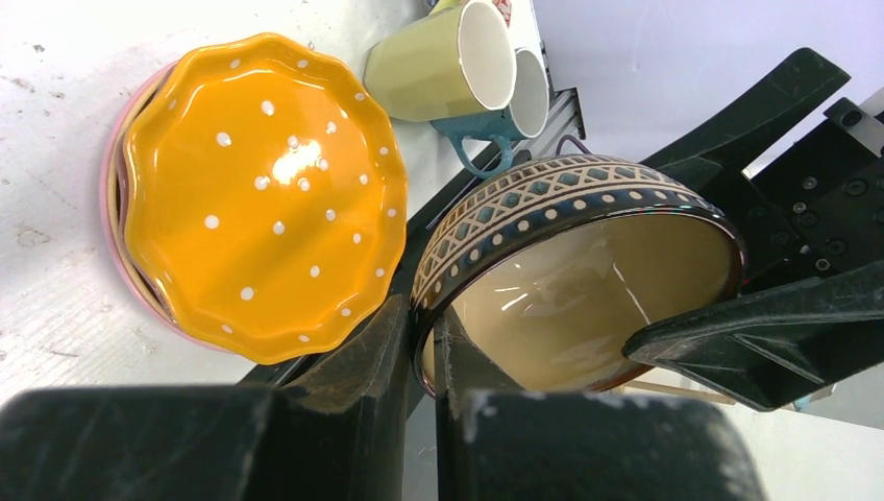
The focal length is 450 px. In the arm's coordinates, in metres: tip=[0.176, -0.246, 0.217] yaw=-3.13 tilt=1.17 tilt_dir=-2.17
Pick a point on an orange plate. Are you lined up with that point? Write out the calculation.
Orange plate: at (265, 221)
Going straight down, the gripper lands at: (196, 280)
Error right in the picture ≈ 0.040 m
Error up in the picture ≈ 0.034 m
Picture right, in the arm's axes = (cos(yaw), sin(yaw)) = (cos(-3.13), sin(-3.13)) = (-1.000, -0.012)
Picture up, in the arm's axes = (-sin(yaw), cos(yaw)) = (0.012, -1.000)
Move = error right × picture right + error up × picture up = 0.040 × (-1.000, -0.012) + 0.034 × (0.012, -1.000) = (-0.040, -0.034) m
Goal = tip + move = (0.176, -0.246) + (-0.040, -0.034) = (0.136, -0.280) m
Distance to move = √((-0.040)² + (-0.034)²) = 0.052 m
Lined up (within 0.02 m)? 0.052 ≥ 0.02, so no
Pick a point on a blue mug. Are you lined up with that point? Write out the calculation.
Blue mug: at (505, 125)
Going straight down, the gripper lands at: (196, 280)
Error right in the picture ≈ 0.245 m
Error up in the picture ≈ 0.127 m
Picture right, in the arm's axes = (cos(yaw), sin(yaw)) = (cos(-3.13), sin(-3.13)) = (-1.000, -0.012)
Picture up, in the arm's axes = (-sin(yaw), cos(yaw)) = (0.012, -1.000)
Move = error right × picture right + error up × picture up = 0.245 × (-1.000, -0.012) + 0.127 × (0.012, -1.000) = (-0.243, -0.130) m
Goal = tip + move = (0.176, -0.246) + (-0.243, -0.130) = (-0.067, -0.376) m
Distance to move = √((-0.243)² + (-0.130)²) = 0.276 m
Lined up (within 0.02 m)? 0.276 ≥ 0.02, so no
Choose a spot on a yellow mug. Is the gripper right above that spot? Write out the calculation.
Yellow mug: at (440, 68)
Going straight down, the gripper lands at: (196, 280)
Error right in the picture ≈ 0.150 m
Error up in the picture ≈ 0.148 m
Picture right, in the arm's axes = (cos(yaw), sin(yaw)) = (cos(-3.13), sin(-3.13)) = (-1.000, -0.012)
Picture up, in the arm's axes = (-sin(yaw), cos(yaw)) = (0.012, -1.000)
Move = error right × picture right + error up × picture up = 0.150 × (-1.000, -0.012) + 0.148 × (0.012, -1.000) = (-0.148, -0.150) m
Goal = tip + move = (0.176, -0.246) + (-0.148, -0.150) = (0.028, -0.396) m
Distance to move = √((-0.148)² + (-0.150)²) = 0.211 m
Lined up (within 0.02 m)? 0.211 ≥ 0.02, so no
